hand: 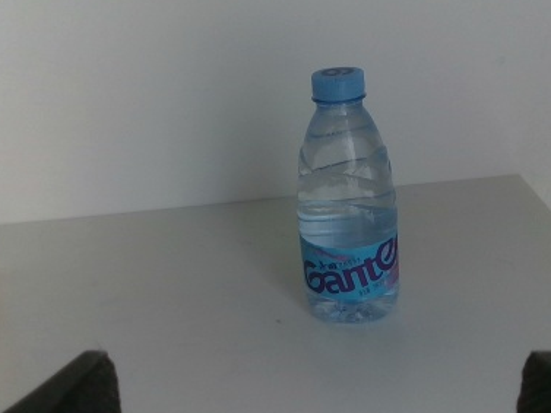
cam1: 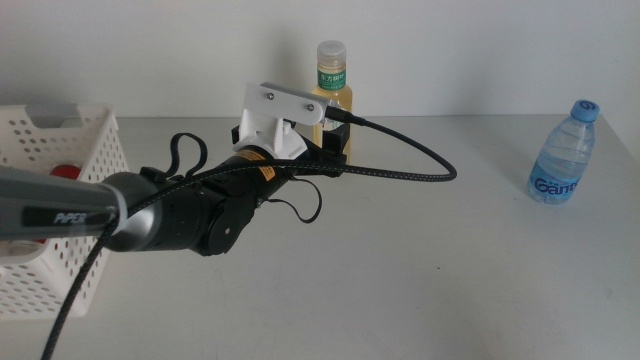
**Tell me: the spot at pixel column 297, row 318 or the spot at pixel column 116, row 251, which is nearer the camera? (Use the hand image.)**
the spot at pixel column 297, row 318

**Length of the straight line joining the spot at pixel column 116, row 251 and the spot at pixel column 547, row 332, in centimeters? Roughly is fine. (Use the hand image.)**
35 cm

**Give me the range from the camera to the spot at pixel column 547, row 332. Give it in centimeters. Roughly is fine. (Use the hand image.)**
41 cm

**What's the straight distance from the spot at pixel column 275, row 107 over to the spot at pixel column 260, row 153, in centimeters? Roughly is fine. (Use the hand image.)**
5 cm

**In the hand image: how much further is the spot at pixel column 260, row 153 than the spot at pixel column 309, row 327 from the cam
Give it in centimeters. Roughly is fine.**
19 cm

